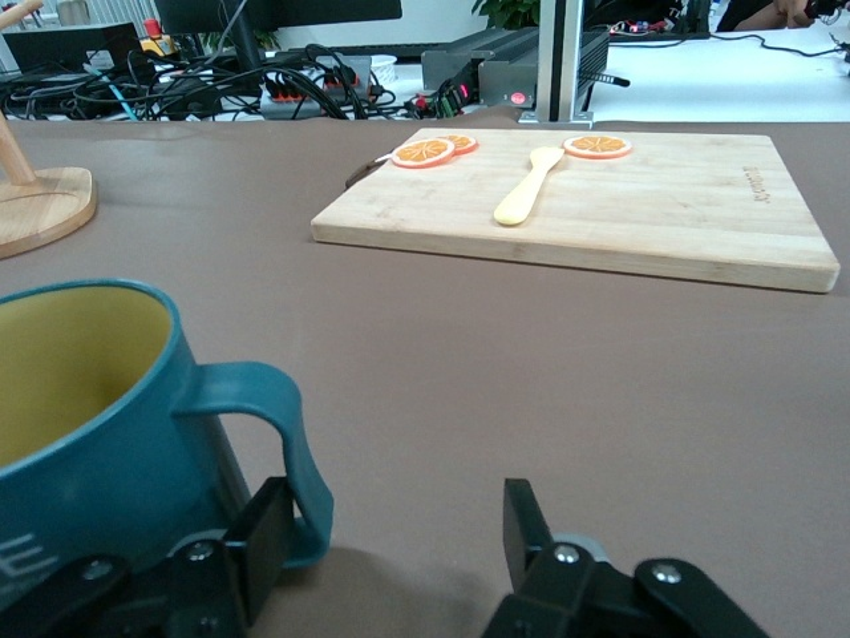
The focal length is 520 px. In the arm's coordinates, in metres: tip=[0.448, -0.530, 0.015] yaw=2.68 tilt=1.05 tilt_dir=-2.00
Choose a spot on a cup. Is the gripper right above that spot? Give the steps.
Cup: pixel (94, 427)
Spot straight below the gripper: (404, 559)
Offset right in the picture ≈ -0.054 m
Offset up in the picture ≈ -0.024 m (measured parallel to the ground, though from here the point appears above the landing spot)
Picture right, in the arm's axes = (cos(yaw), sin(yaw)) = (cos(2.68), sin(2.68)) = (-0.895, 0.445)
Picture up, in the arm's axes = (-sin(yaw), cos(yaw)) = (-0.445, -0.895)
Move = offset right × picture right + offset up × picture up = -0.054 × (-0.895, 0.445) + (-0.024) × (-0.445, -0.895) = (0.059, -0.003) m
New position = tip + move = (0.448, -0.530) + (0.059, -0.003) = (0.507, -0.533) m
Length of the move = √(0.059² + (-0.003)²) = 0.059 m
Lined up (within 0.02 m)? 0.059 ≥ 0.02, so no
